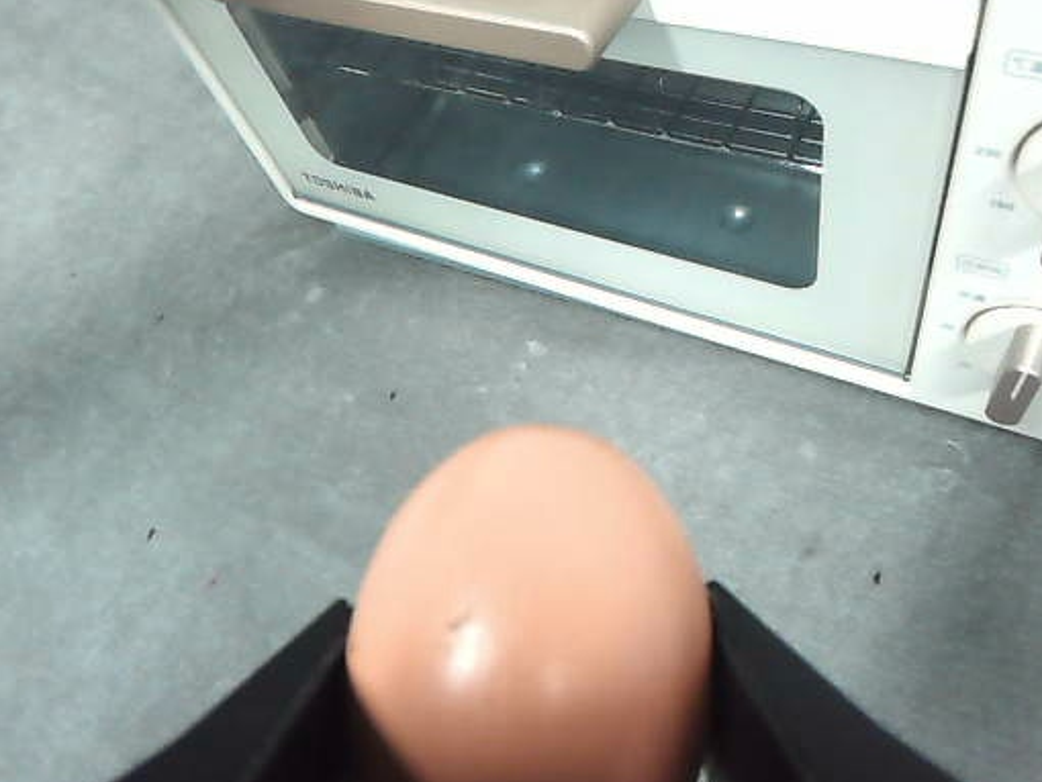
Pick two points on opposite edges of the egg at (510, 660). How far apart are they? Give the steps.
Actual size: about 3.8 cm
Endpoints: (348, 660), (707, 660)
Apparent size = 707 - 348 = 359 px
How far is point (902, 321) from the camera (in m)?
0.299
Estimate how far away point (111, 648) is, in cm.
38.6
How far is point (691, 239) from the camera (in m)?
0.400
